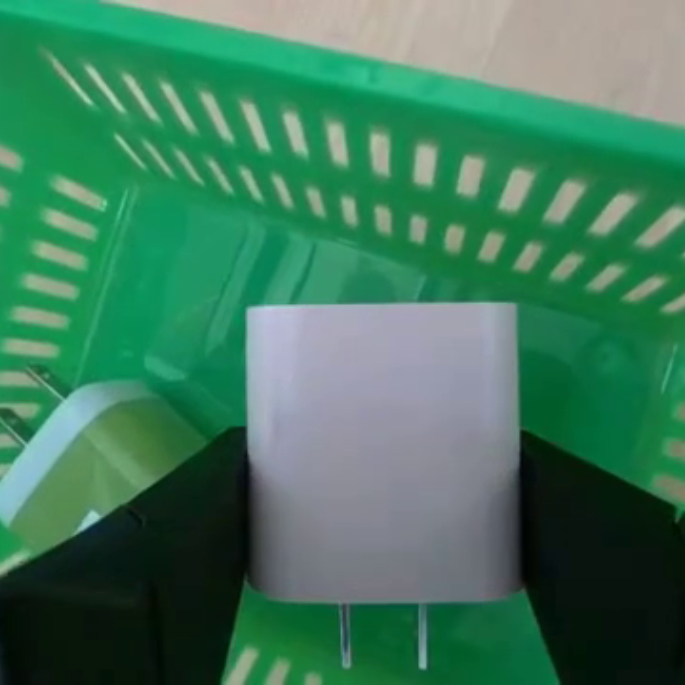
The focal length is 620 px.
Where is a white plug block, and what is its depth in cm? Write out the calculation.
Location: (383, 448)
Opposite edges: (382, 306), (385, 602)
Apparent size = sqrt((385 - 382)**2 + (602 - 306)**2) = 296 px
Real size ~ 4.2 cm
Distance from the camera = focal length * real size / apparent size = 620 * 4.2 / 296 = 8.8 cm
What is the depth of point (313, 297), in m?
0.13
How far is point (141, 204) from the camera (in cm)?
14.1
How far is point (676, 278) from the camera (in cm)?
9.8
